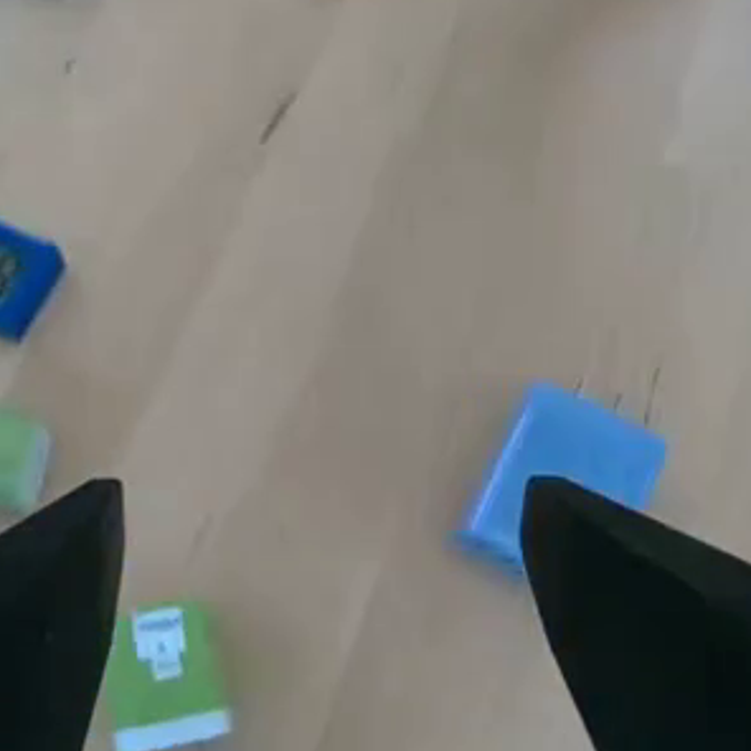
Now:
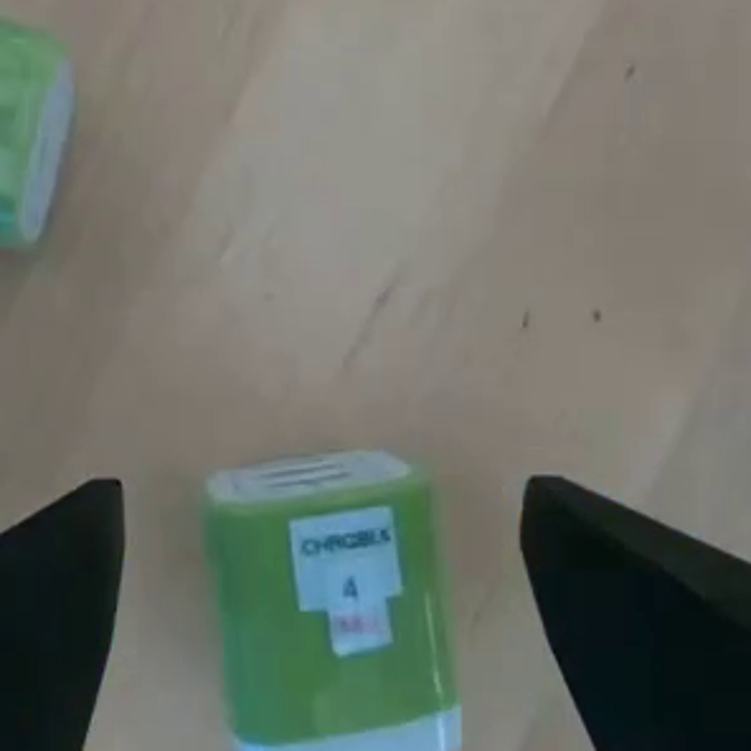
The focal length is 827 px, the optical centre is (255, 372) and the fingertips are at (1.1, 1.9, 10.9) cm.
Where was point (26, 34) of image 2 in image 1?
[28, 419]
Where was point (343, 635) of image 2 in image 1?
[159, 670]
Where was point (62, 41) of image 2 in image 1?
[44, 421]
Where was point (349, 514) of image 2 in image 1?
[160, 611]
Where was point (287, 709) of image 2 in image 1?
[132, 708]
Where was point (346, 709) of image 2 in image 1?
[162, 708]
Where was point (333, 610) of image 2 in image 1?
[154, 658]
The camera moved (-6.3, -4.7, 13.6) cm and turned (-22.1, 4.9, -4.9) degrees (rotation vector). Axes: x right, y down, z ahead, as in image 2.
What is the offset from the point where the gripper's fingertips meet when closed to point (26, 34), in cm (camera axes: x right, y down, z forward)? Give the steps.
Same point in image 1: (28, 419)
Lens distortion: small
Corrected for the turn = (28, 419) rotated by (22.1, -4.9, 4.9) degrees = (-56, 61)
Parallax in x = -56 - 26 = -82 px
Pixels from centre = -56 - 255 = -311 px
Depth = (focal length × move right - pixels from centre × move ahead) / parallax = (827 × (-6.3) - (-311) × 13.6) / (-82) = (-5210.1 - (-4229.6)) / (-82) = -980.5 / (-82) = 12.0 cm
Right of the camera = (x - centre x) × depth / focal length = (26 - 255) × 12.0 / 827 = -3.3 cm
Down from the camera = (y - centre y) × depth / focal length = (34 - 372) × 12.0 / 827 = -4.9 cm
Offset = (right, down, depth) - fingertips = (-3.3, -4.9, 12.0) - (1.1, 1.9, 10.9) = (-4.4, -6.8, 1.1) cm
If I closed now, would that point be between the fingertips? no
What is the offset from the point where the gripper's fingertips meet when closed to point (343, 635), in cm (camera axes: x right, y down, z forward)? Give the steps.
Same point in image 1: (159, 670)
Lens distortion: small
Corrected for the turn = (159, 670) rotated by (22.1, -4.9, 4.9) degrees = (83, 329)
Parallax in y = 329 - 635 = -306 px
Pixels from centre = 329 - 372 = -43 px
Depth = (focal length × move down - pixels from centre × move ahead) / parallax = (827 × (-4.7) - (-43) × 13.6) / (-306) = (-3886.9 - (-584.8)) / (-306) = -3302.1 / (-306) = 10.8 cm
Right of the camera = (x - centre x) × depth / focal length = (343 - 255) × 10.8 / 827 = 1.1 cm
Down from the camera = (y - centre y) × depth / focal length = (635 - 372) × 10.8 / 827 = 3.4 cm
Offset = (right, down, depth) - fingertips = (1.1, 3.4, 10.8) - (1.1, 1.9, 10.9) = (0.0, 1.5, -0.1) cm
If I closed now, would that point be between the fingertips? maybe
